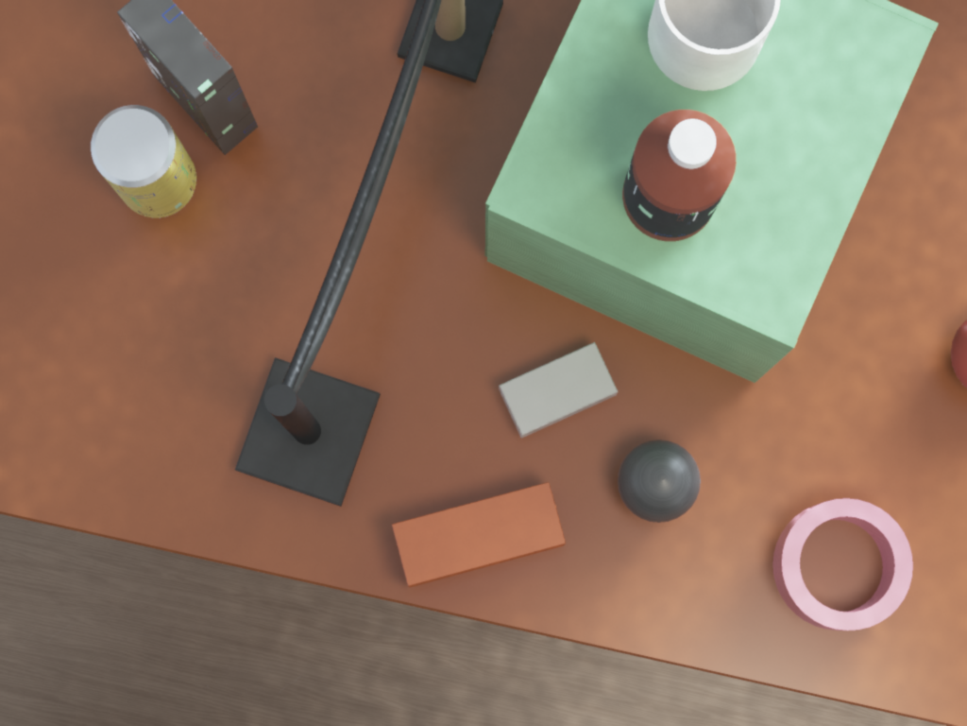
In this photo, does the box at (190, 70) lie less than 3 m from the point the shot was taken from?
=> yes
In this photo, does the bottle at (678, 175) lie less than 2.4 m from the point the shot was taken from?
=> yes
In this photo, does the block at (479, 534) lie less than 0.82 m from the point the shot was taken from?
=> no
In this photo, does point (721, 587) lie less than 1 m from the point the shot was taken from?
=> no
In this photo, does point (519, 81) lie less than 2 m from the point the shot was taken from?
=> yes
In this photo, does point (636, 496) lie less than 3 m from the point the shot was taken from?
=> yes
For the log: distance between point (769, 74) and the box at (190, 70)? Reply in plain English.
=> The distance from point (769, 74) to the box at (190, 70) is 0.43 m.
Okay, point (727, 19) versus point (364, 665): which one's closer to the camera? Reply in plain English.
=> The nearer to the camera, of point (727, 19) and point (364, 665), is point (727, 19).
